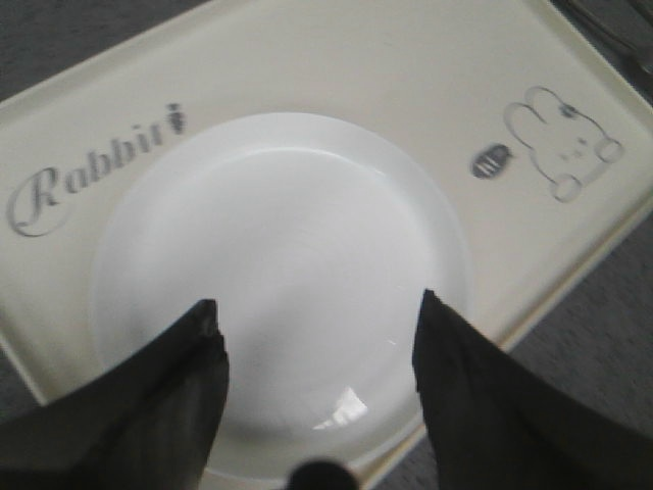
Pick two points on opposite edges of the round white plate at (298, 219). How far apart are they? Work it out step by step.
Actual size ≈ 18.2 cm
Edges: (160, 160), (417, 424)
Apparent size = √((417 - 160)² + (424 - 160)²) = 368 px
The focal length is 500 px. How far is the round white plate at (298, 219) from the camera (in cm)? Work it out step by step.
Distance = focal length · actual size / apparent size = 500 · 18.2 / 368 = 24.7 cm
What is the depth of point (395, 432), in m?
0.244
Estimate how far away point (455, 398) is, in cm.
9.7
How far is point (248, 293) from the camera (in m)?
0.255
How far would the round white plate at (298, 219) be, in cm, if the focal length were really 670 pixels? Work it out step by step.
Distance = focal length · actual size / apparent size = 670 · 18.2 / 368 = 33.1 cm
